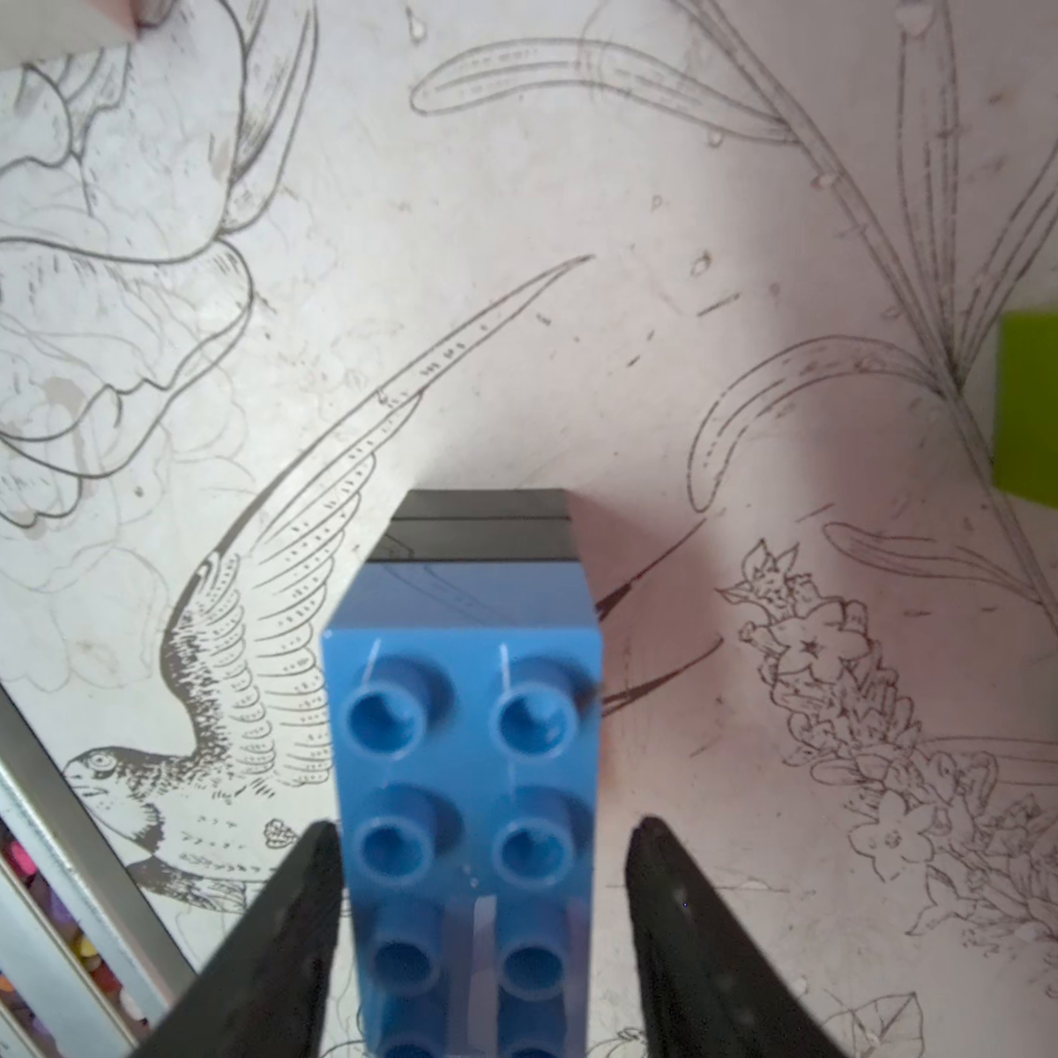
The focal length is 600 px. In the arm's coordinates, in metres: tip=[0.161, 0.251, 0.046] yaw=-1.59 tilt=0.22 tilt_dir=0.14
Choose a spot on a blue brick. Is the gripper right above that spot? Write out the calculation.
Blue brick: pixel (460, 648)
Where the gripper would land: (488, 857)
Error right in the image ≈ -0.003 m
Error up in the image ≈ 0.044 m
Image right, in the arm's axes = (cos(yaw), sin(yaw)) = (cos(-1.59), sin(-1.59)) = (-0.019, -1.000)
Image up, in the arm's axes = (-sin(yaw), cos(yaw)) = (1.000, -0.019)
Move = error right * image right + error up * image up = -0.003 * (-0.019, -1.000) + 0.044 * (1.000, -0.019) = (0.044, 0.002) m
Goal = tip + move = (0.161, 0.251) + (0.044, 0.002) = (0.205, 0.253) m
Distance to move = sqrt(0.044^2 + 0.002^2) = 0.044 m
Lined up (within 0.02 m)? 0.044 >= 0.02, so no
